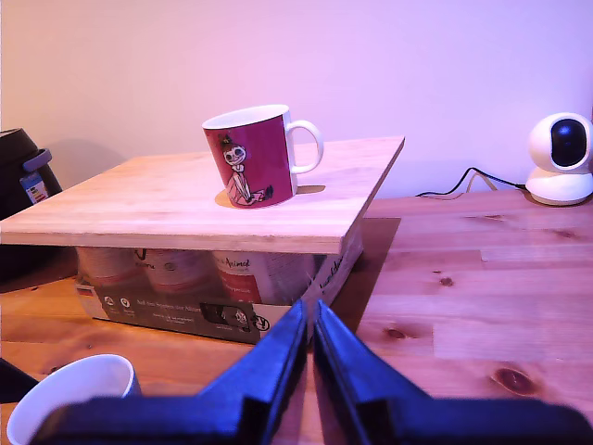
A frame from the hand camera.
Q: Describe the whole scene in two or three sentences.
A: A dark red mug with a cartoon figure on it stands on a flat board resting on a pack of cans. A white cup sits at the lower left, and a white rounded device with a black face is at the right near a pale wall. Dark gripper fingers reach in from the bottom of the view.
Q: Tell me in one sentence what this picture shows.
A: It shows a tabletop with a decorated mug on a raised board, a white cup, a pack of cans and a small white device, seen past a dark gripper.
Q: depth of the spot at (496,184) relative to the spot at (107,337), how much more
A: 16.9 centimetres.
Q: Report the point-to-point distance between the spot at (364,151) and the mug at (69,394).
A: 39.1 centimetres.
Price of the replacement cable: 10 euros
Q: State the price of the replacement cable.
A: 10 euros
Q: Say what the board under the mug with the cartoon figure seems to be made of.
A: Light-coloured wood
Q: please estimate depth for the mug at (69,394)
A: 32.5 centimetres.
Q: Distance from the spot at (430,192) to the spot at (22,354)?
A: 61.9 centimetres.
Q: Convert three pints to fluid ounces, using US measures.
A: Three US pints are 48 US fluid ounces.
